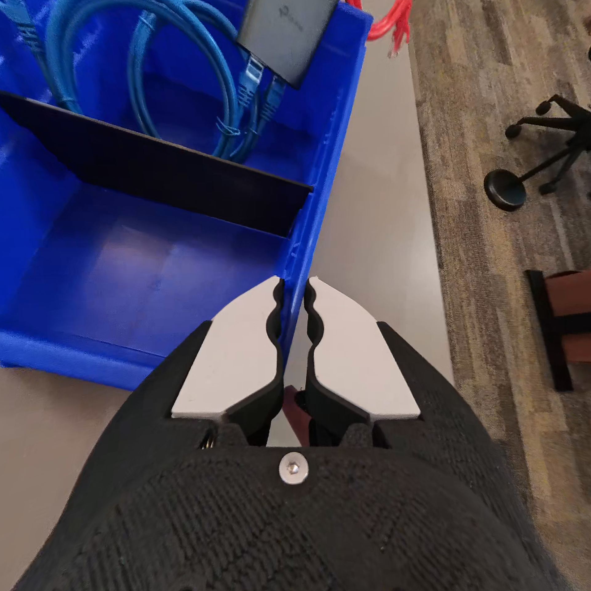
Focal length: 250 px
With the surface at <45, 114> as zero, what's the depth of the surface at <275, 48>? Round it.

about 3 cm

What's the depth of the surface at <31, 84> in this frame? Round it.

about 15 cm

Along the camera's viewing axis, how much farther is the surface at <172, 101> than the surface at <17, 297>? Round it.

about 6 cm

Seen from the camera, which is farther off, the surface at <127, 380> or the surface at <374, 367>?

the surface at <127, 380>

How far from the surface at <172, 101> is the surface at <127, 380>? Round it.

about 26 cm

